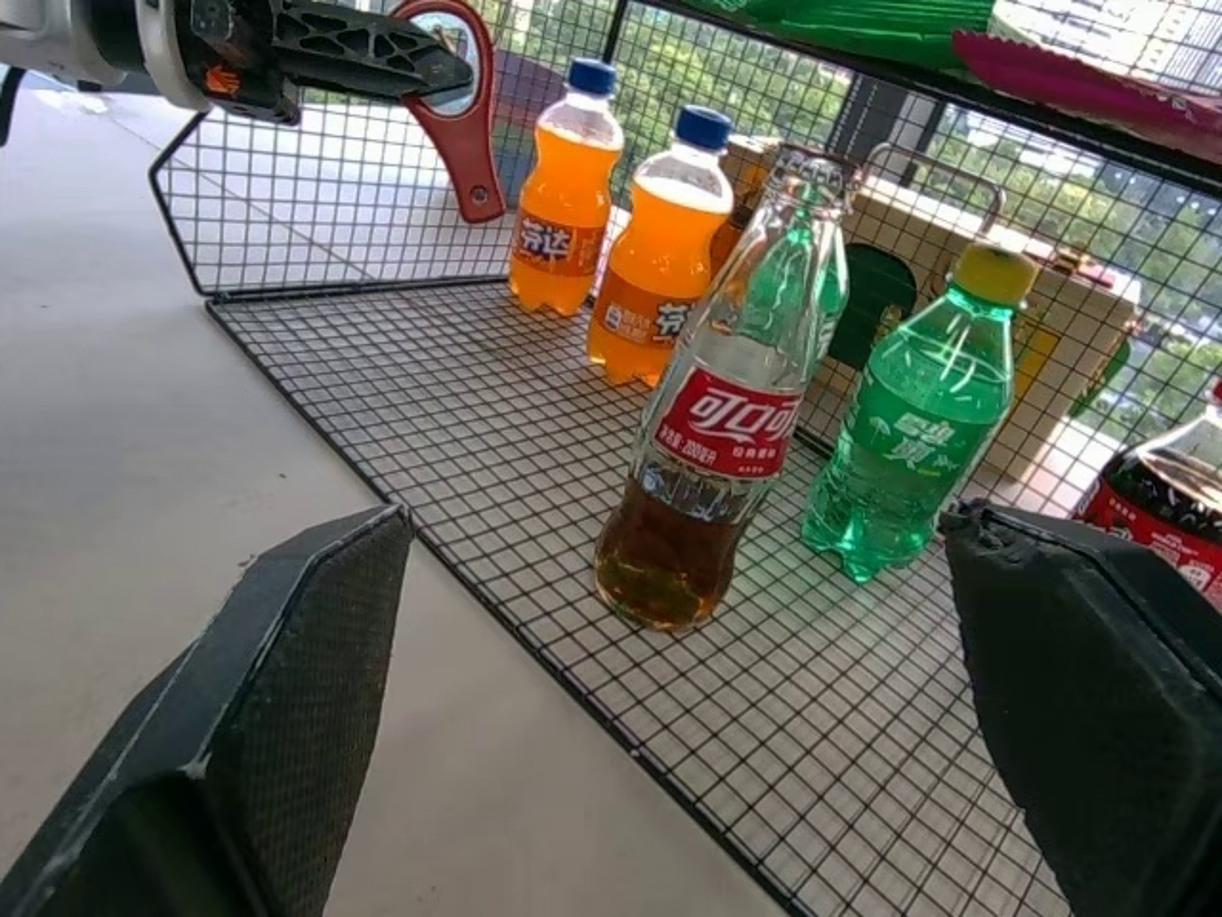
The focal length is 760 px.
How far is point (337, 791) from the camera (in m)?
0.075
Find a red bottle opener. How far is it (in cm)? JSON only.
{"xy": [461, 134], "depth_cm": 32.5}
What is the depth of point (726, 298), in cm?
25.2
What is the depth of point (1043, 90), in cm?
18.4
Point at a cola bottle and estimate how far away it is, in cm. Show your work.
Position in the image: (718, 419)
Edges: (640, 623), (824, 154)
Size in pixels = √((824 − 640)² + (623 − 154)²) = 504 px
Real size ≈ 17.7 cm
Depth = focal length × real size ÷ size in pixels = 760 × 17.7 ÷ 504 = 26.7 cm
